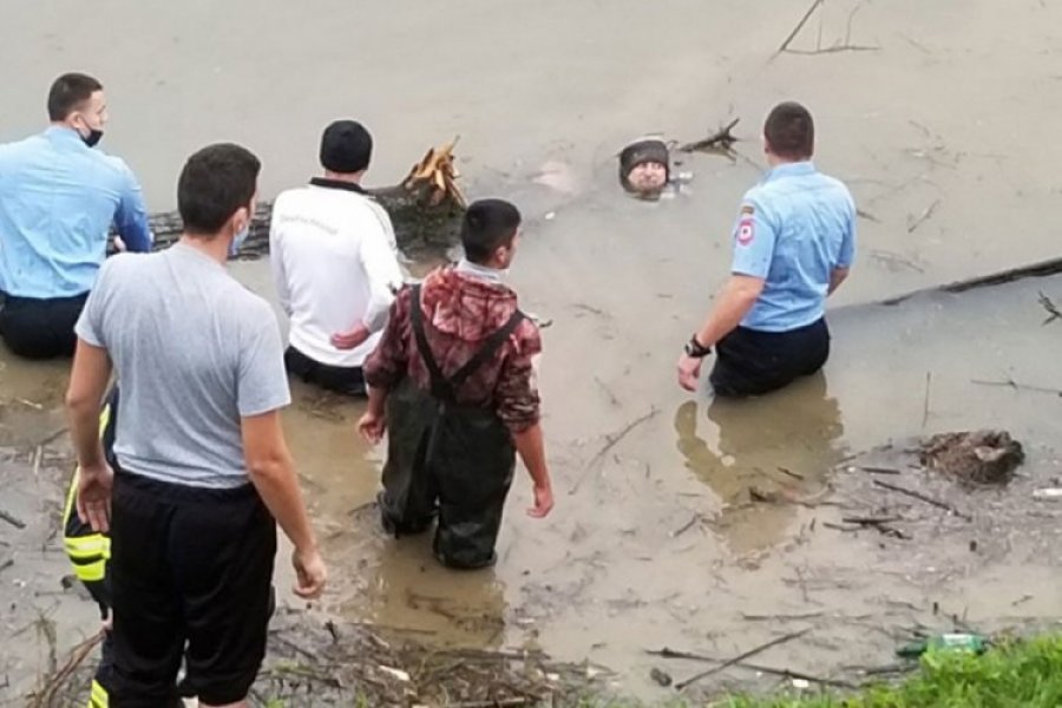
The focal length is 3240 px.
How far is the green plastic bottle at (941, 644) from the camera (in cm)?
1214.1
